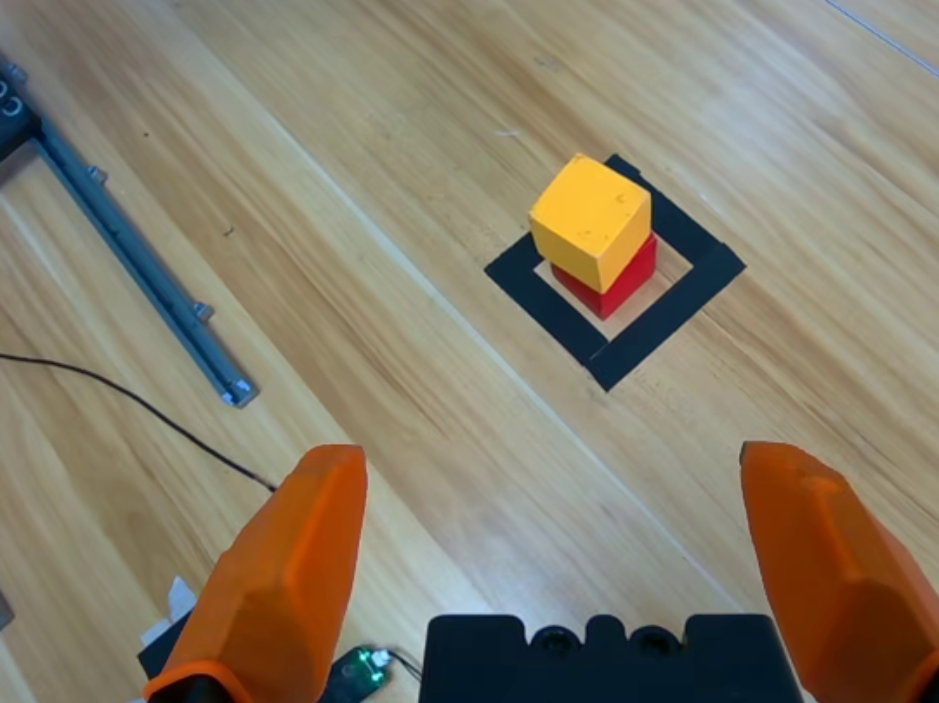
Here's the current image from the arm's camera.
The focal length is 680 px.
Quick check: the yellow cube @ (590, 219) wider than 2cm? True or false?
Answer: true
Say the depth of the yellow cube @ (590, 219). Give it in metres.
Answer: about 0.300m
